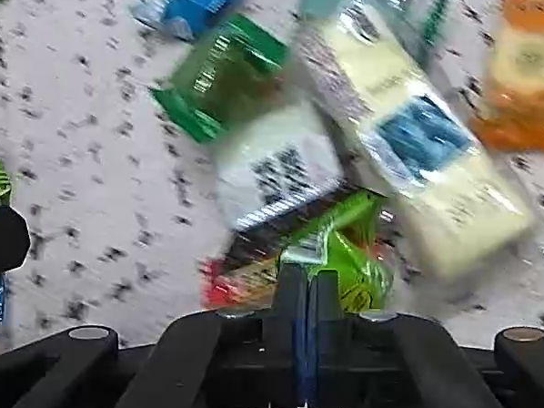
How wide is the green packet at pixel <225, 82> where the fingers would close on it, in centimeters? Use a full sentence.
The width of the green packet at pixel <225, 82> is 5.5 centimeters.
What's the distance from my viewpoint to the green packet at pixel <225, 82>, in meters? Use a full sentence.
The estimated depth of the green packet at pixel <225, 82> from the camera is 0.285 meters.
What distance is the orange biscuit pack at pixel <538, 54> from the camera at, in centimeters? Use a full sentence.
The range from the camera to the orange biscuit pack at pixel <538, 54> is 26.2 centimeters.
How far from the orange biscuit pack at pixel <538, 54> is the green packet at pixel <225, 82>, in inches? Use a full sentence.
A straight line from the green packet at pixel <225, 82> to the orange biscuit pack at pixel <538, 54> would be 5.1 inches long.
